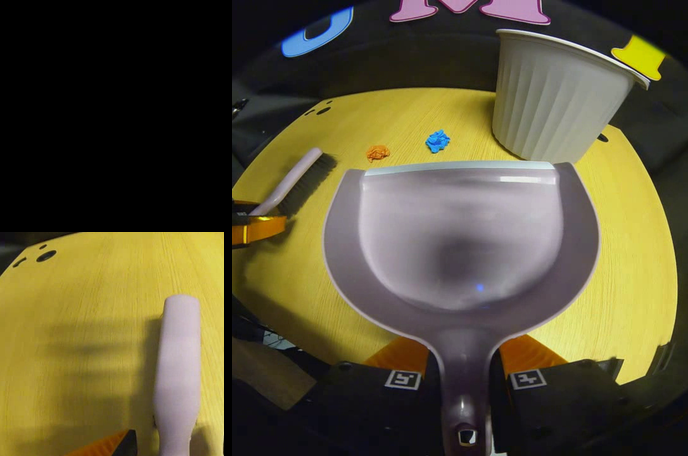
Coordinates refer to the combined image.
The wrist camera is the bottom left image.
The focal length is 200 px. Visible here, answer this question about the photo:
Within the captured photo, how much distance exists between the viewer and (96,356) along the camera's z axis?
23.0 centimetres

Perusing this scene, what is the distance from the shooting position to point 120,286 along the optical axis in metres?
0.29

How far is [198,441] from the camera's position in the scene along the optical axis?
0.473ft

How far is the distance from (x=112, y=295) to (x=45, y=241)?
39.7cm

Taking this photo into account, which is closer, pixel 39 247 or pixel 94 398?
pixel 94 398

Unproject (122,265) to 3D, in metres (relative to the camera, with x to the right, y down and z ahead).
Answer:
(0.010, -0.157, 0.326)

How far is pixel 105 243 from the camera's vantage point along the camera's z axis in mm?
390

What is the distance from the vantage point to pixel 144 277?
29.2 cm

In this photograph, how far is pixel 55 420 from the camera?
19.9 cm

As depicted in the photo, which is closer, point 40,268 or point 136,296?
point 136,296

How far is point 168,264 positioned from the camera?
29.8 cm

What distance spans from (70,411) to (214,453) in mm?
151

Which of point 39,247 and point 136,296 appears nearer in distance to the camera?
point 136,296

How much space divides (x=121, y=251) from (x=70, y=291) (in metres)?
0.14

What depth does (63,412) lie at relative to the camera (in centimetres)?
20.1

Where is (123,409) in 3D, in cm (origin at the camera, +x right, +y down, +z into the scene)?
(0.8, 7.3, 18.4)

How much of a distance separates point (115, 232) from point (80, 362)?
374mm
